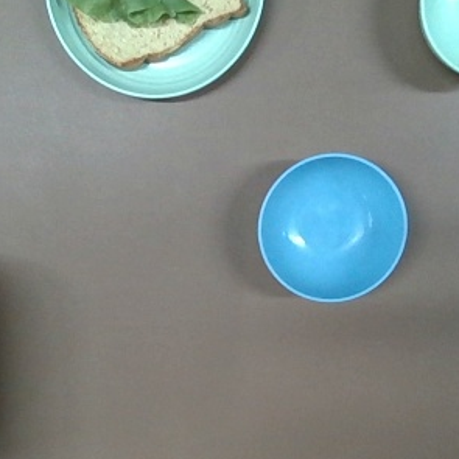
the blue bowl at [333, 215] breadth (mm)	134
